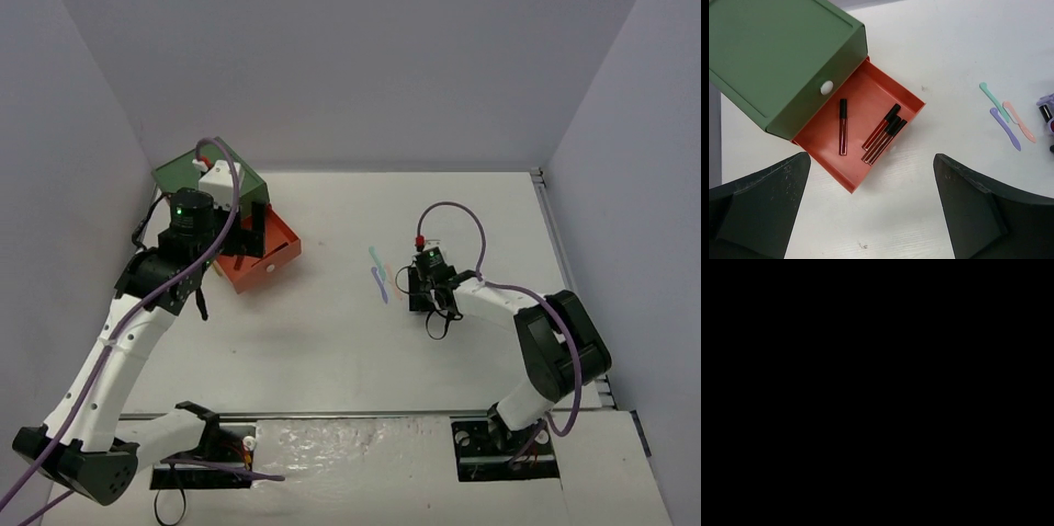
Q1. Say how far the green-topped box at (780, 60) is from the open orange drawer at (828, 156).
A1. 17.8 cm

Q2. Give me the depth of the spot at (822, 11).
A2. 28.4 cm

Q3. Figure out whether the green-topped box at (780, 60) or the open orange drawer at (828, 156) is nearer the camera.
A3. the green-topped box

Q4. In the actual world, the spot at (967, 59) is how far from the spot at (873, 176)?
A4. 34.8 cm

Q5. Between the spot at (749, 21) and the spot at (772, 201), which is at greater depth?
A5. the spot at (749, 21)

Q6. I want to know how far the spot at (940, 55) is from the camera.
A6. 50.0 cm

